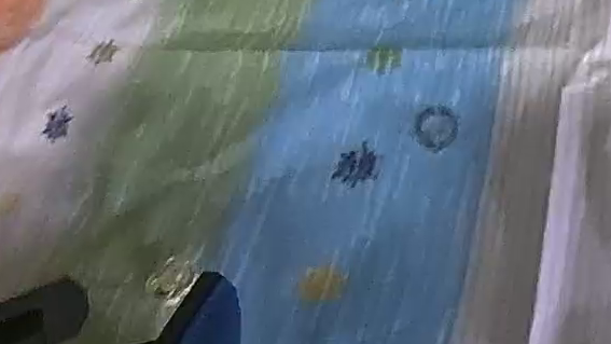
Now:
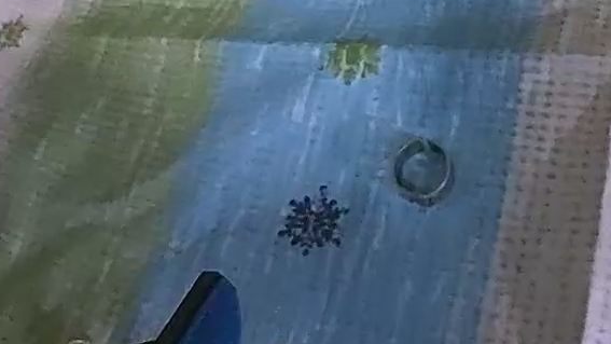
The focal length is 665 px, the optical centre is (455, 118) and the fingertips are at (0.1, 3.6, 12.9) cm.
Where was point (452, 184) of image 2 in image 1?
[456, 132]
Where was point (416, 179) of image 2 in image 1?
[431, 132]
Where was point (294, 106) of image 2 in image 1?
[341, 91]
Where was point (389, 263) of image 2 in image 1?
[413, 187]
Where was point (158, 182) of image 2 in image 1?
[239, 148]
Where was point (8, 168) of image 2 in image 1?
[110, 146]
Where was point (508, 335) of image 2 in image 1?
[496, 225]
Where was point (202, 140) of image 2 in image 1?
[271, 118]
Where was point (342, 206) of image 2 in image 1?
[378, 153]
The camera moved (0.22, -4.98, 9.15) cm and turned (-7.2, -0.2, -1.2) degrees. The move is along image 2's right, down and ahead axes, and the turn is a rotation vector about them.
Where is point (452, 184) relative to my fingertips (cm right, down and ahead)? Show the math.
In image 1: (456, 132)
Lens distortion: small
With the camera's turn undone = (456, 132) rotated by (7.2, 0.2, 1.2) degrees = (459, 48)
Disparity in y = 48 − 184 = -136 px
Pixels from centre = 48 − 118 = -70 px
Depth = (focal length × move down − pixels from centre × move ahead) ÷ disparity = (665 × (-4.98) − (-70) × 9.15) ÷ (-136) = (-3311.7 − (-640.5)) ÷ (-136) = -2671.2 ÷ (-136) = 19.6 cm
Right of the camera = (x − centre x) × depth ÷ focal length = (452 − 455) × 19.6 ÷ 665 = -0.1 cm
Down from the camera = (y − centre y) × depth ÷ focal length = (184 − 118) × 19.6 ÷ 665 = 1.9 cm
From the fingertips = (right, down, depth) − fingertips = (-0.1, 1.9, 19.6) − (0.1, 3.6, 12.9) = (-0.2, -1.7, 6.7) cm
Would closing now pinch that exact spot? no
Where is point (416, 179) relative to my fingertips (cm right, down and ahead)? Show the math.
In image 1: (431, 132)
Lens distortion: small
With the camera's turn undone = (431, 132) rotated by (7.2, 0.2, 1.2) degrees = (434, 48)
Disparity in y = 48 − 179 = -131 px
Pixels from centre = 48 − 118 = -70 px
Depth = (focal length × move down − pixels from centre × move ahead) ÷ disparity = (665 × (-4.98) − (-70) × 9.15) ÷ (-131) = (-3311.7 − (-640.5)) ÷ (-131) = -2671.2 ÷ (-131) = 20.4 cm
Right of the camera = (x − centre x) × depth ÷ focal length = (416 − 455) × 20.4 ÷ 665 = -1.2 cm
Down from the camera = (y − centre y) × depth ÷ focal length = (179 − 118) × 20.4 ÷ 665 = 1.9 cm
From the fingertips = (right, down, depth) − fingertips = (-1.2, 1.9, 20.4) − (0.1, 3.6, 12.9) = (-1.3, -1.7, 7.5) cm
Would closing now pinch that exact spot? no
